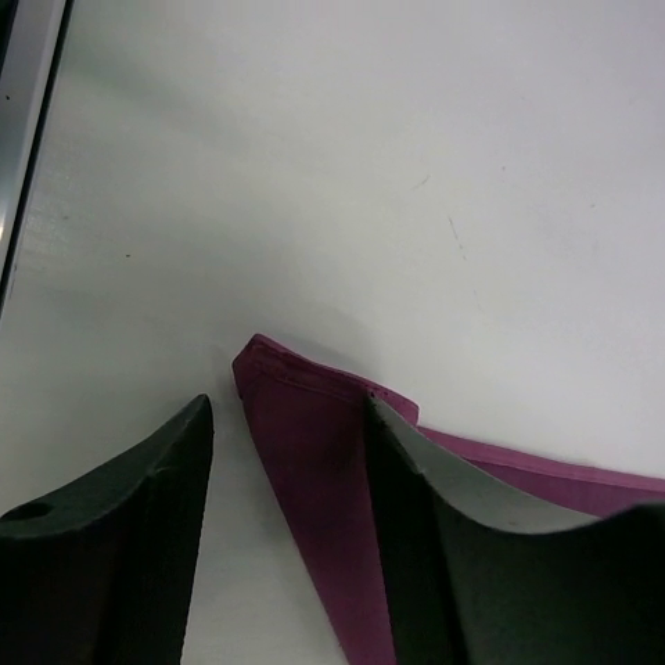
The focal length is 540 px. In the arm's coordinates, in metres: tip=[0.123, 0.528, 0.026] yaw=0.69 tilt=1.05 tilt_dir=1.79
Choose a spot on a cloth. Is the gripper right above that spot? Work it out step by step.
Cloth: at (301, 402)
Spot straight below the gripper: (256, 405)
Gap right in the image ≈ 0.016 m
Gap up in the image ≈ 0.000 m
Image right, in the arm's axes = (cos(yaw), sin(yaw)) = (cos(0.69), sin(0.69)) = (0.771, 0.637)
Image up, in the arm's axes = (-sin(yaw), cos(yaw)) = (-0.637, 0.771)
Move = gap right × image right + gap up × image up = 0.016 × (0.771, 0.637) + 0.000 × (-0.637, 0.771) = (0.012, 0.010) m
New position = tip + move = (0.123, 0.528) + (0.012, 0.010) = (0.135, 0.538) m
Distance to move = √(0.012² + 0.010²) = 0.016 m
Lined up (within 0.02 m)? 0.016 < 0.02, so yes
